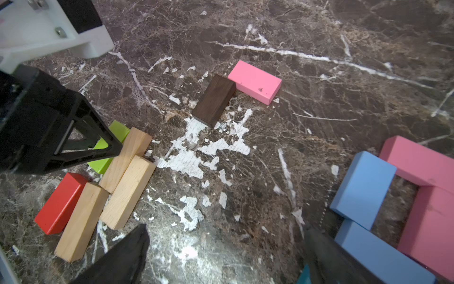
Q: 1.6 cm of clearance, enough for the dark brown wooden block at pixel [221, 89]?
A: nope
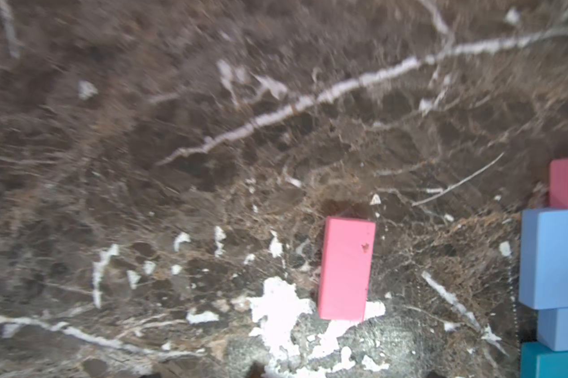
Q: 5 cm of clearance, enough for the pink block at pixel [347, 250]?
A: yep
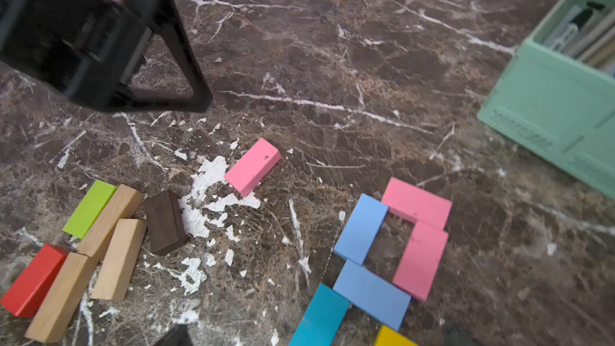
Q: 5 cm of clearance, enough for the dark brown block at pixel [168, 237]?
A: yep
